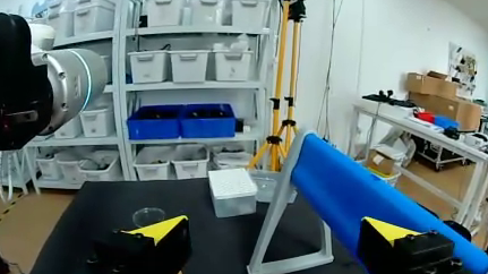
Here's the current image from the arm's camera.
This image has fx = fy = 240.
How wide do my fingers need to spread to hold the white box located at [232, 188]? 106 mm.
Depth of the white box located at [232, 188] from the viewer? 551 mm.
